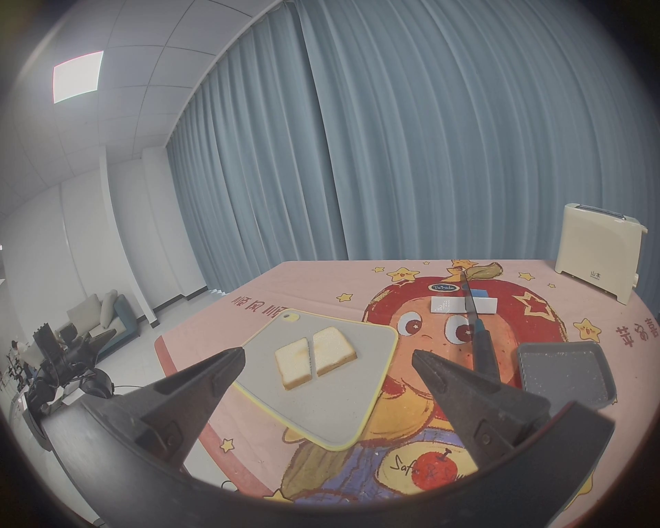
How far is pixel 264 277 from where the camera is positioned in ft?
2.134

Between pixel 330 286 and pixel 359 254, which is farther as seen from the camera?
pixel 359 254

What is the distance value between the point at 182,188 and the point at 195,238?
31.63 inches

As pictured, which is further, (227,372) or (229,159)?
(229,159)

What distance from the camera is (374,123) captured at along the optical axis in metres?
0.798

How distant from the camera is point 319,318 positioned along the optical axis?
343 mm

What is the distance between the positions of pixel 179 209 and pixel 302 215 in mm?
2716

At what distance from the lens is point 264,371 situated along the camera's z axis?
0.238 meters

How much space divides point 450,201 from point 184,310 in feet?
11.282

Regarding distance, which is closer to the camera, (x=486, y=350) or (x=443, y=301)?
(x=486, y=350)

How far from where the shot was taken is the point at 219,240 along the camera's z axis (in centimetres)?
199.9

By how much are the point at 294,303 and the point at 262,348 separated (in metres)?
0.148

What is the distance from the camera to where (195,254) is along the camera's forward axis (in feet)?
8.728

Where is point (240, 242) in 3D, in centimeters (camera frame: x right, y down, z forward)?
(-94.5, -22.8, 176.8)

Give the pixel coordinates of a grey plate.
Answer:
(564, 375)

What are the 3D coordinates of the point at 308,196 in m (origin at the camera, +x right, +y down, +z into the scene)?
(-0.140, -0.448, 1.137)

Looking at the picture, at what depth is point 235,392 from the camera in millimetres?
205

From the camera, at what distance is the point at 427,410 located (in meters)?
0.141
